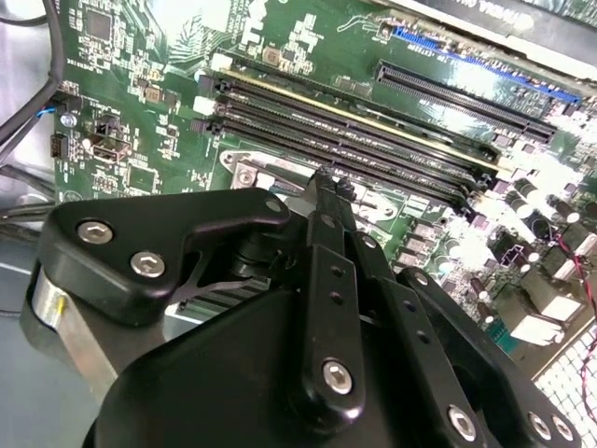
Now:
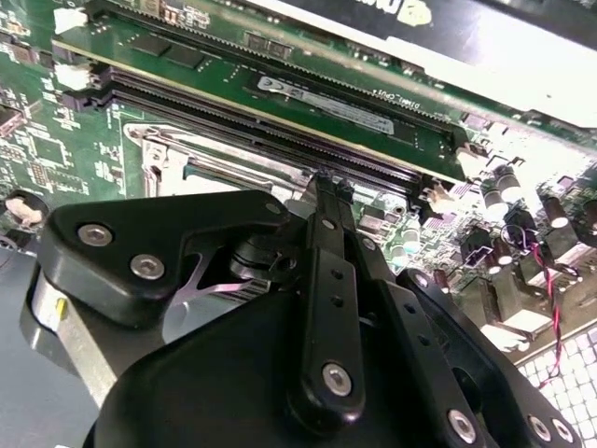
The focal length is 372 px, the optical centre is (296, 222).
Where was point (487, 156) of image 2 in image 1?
[511, 168]
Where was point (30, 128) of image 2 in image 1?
[132, 159]
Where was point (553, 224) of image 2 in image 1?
[568, 219]
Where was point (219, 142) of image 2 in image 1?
[302, 165]
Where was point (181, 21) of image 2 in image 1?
[290, 70]
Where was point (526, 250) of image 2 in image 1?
[552, 242]
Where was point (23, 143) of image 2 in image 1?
[120, 173]
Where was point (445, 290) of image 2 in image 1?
[485, 293]
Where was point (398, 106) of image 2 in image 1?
[447, 130]
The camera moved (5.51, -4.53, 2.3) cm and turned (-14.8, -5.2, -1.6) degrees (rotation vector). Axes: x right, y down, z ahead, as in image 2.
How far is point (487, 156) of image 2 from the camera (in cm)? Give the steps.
Same point in image 1: (511, 168)
Lens distortion: small
Without the rotation = (511, 168) rotated by (14.8, 5.2, 1.6) degrees = (581, 64)
Disparity in x = 581 - 487 = 94 px
Pixels from centre = 581 - 296 = 285 px
Depth = (focal length × move right - pixels from centre × move ahead) / disparity = (372 × 5.51 - 285 × 2.3) / 94 = (2049.72 - 655.5) / 94 = 1394.22 / 94 = 14.8 cm
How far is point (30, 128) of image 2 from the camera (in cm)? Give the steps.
Same point in image 1: (132, 159)
Lens distortion: small
Without the rotation = (132, 159) rotated by (14.8, 5.2, 1.6) degrees = (163, 53)
Disparity in x = 163 - 30 = 133 px
Pixels from centre = 163 - 296 = -133 px
Depth = (focal length × move right - pixels from centre × move ahead) / disparity = (372 × 5.51 - (-133) × 2.3) / 133 = (2049.72 - (-305.9)) / 133 = 2355.62 / 133 = 17.7 cm
